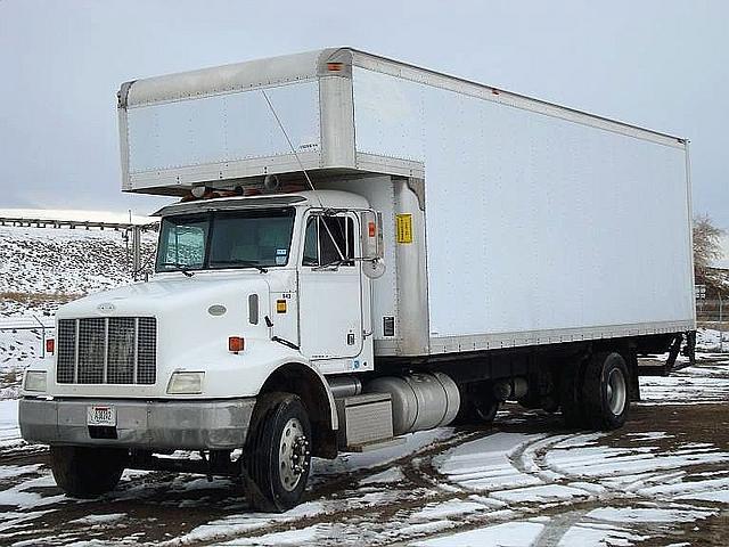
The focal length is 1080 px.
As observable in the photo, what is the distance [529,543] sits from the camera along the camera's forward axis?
8.18 metres

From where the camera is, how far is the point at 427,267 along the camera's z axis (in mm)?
11750

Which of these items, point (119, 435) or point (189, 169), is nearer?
point (119, 435)

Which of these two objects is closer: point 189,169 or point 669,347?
point 189,169

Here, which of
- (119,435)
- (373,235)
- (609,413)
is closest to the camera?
(119,435)

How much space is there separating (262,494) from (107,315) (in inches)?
82.0

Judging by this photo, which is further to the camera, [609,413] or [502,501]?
[609,413]

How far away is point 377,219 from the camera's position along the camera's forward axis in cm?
1127

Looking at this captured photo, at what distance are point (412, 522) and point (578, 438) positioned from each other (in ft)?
20.8

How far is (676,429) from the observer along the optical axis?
15.3 m

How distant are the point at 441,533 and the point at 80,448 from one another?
3915 millimetres

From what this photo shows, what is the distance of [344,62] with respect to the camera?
1060 cm

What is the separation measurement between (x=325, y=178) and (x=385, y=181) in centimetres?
66

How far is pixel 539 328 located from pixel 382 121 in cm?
404

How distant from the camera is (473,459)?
12.9m

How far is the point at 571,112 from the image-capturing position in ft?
48.9

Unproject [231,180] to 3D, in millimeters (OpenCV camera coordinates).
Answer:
(-1393, -975, 11289)

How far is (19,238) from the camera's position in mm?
62031

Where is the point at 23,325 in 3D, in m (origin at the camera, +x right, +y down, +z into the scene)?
(-9.54, 1.45, 30.06)

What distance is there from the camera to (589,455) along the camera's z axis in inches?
514

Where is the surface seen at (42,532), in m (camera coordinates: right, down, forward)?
(-2.65, 2.14, 8.87)

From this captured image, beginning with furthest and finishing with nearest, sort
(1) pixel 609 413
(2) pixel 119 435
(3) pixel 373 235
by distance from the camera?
(1) pixel 609 413 → (3) pixel 373 235 → (2) pixel 119 435

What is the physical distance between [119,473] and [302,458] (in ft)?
7.33
